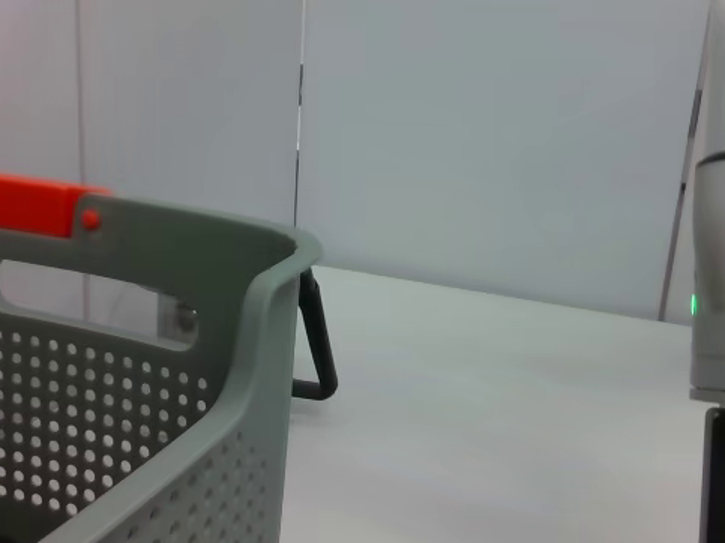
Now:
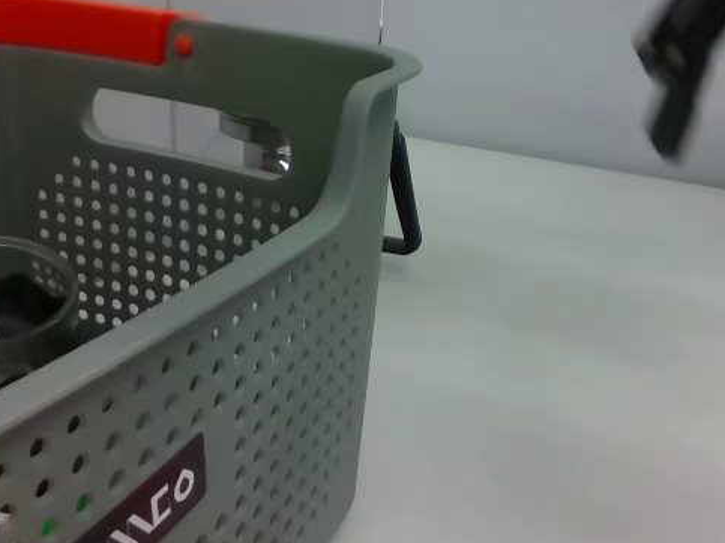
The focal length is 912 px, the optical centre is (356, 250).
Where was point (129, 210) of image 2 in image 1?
[33, 380]
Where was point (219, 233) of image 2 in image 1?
[126, 403]
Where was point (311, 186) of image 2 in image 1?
[218, 363]
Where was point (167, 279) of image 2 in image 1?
[72, 450]
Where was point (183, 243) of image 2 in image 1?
[89, 413]
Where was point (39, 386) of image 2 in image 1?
out of view
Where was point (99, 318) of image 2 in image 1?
[1, 490]
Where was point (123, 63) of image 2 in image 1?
[30, 235]
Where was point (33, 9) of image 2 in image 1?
out of view
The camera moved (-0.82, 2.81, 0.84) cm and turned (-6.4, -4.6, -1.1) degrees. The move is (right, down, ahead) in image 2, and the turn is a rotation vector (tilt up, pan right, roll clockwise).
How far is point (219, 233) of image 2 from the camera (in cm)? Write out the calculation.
Match in image 1: (126, 403)
Lens distortion: small
With the camera's turn undone = (126, 403) rotated by (6.4, 4.6, 1.1) degrees = (203, 294)
Parallax in y = 294 − 233 = 61 px
Pixels from centre = 294 − 250 = 44 px
Depth = (focal length × move down − pixels from centre × move ahead) / parallax = (912 × 2.81 − 44 × 0.84) / 61 = (2562.72 − 36.96) / 61 = 2525.76 / 61 = 41.4 cm
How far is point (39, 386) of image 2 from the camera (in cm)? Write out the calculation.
Match in image 1: out of view, so can't triangulate
Depth by eye ≈ 18.3 cm
